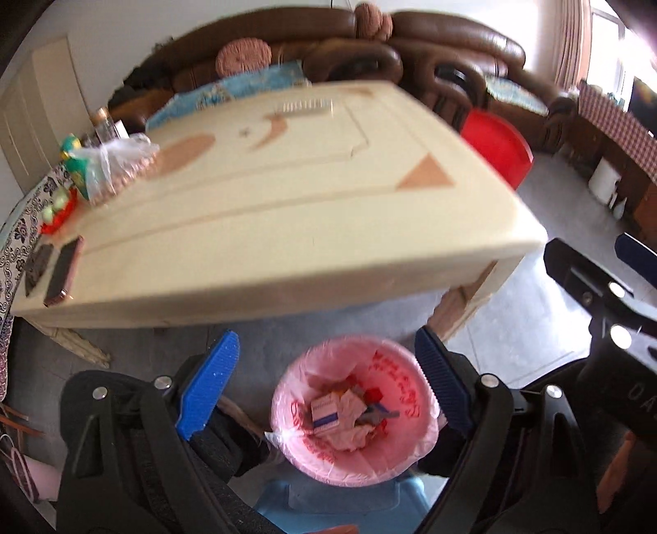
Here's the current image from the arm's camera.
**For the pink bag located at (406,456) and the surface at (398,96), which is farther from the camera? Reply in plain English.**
Comparing the pink bag located at (406,456) with the surface at (398,96), the object at greater depth is the surface at (398,96).

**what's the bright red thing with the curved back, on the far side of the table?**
It looks like a red chair.

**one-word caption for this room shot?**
Lounge

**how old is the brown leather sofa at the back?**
can't tell from a photo

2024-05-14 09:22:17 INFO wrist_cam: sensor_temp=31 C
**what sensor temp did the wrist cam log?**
The wrist cam logged a sensor temp of 31 C.

